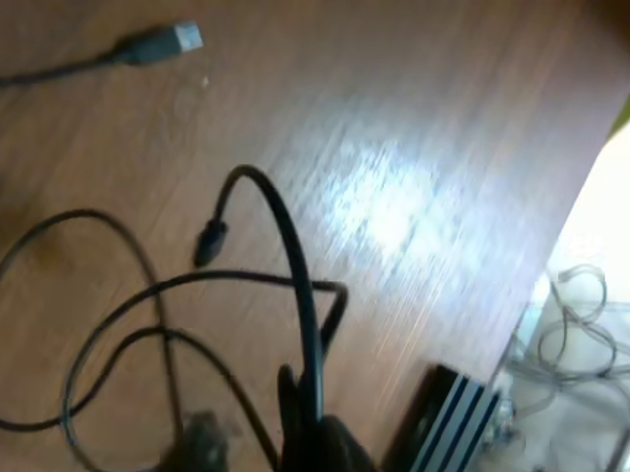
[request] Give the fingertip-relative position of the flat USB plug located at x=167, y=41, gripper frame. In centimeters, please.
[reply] Head 5.8 cm to the left, 7.3 cm up and 21.0 cm forward.
